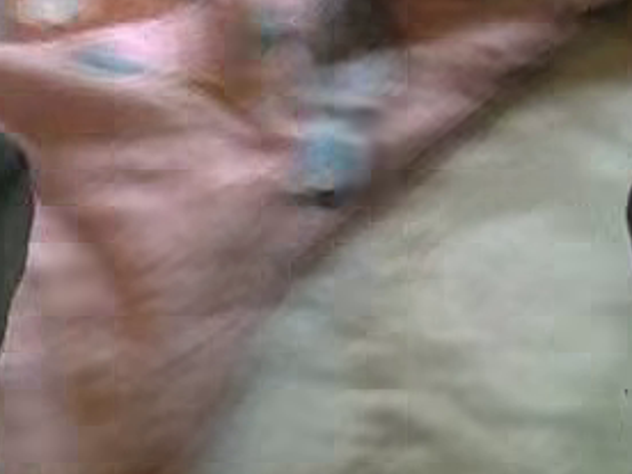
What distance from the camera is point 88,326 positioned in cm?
38.0

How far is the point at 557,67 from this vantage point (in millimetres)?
592

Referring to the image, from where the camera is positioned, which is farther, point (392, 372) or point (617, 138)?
point (617, 138)

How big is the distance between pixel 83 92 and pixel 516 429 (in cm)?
25.3

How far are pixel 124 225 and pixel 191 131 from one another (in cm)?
5.4

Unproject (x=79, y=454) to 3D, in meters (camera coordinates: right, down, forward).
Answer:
(-0.093, 0.084, 0.364)

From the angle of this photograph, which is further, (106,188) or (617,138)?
(617,138)

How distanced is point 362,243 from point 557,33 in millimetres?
199

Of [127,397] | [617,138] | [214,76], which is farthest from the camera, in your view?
[617,138]

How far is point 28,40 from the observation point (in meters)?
0.557

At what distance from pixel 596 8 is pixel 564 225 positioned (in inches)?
7.02

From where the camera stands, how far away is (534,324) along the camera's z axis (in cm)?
47.4

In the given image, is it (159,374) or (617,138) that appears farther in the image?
(617,138)

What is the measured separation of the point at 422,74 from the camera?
1.748ft

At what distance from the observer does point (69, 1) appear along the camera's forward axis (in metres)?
0.582

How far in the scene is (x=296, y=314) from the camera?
0.468 m

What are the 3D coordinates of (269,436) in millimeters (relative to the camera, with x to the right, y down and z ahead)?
(-22, 89, 429)

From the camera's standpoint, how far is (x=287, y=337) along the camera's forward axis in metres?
0.460

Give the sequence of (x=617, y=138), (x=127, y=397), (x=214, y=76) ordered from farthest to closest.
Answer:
1. (x=617, y=138)
2. (x=214, y=76)
3. (x=127, y=397)

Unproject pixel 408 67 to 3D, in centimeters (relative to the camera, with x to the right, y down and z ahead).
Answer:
(5.3, -9.9, 53.4)

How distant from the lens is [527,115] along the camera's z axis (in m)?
0.565

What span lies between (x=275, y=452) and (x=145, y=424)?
0.265ft

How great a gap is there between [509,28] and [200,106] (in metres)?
0.225
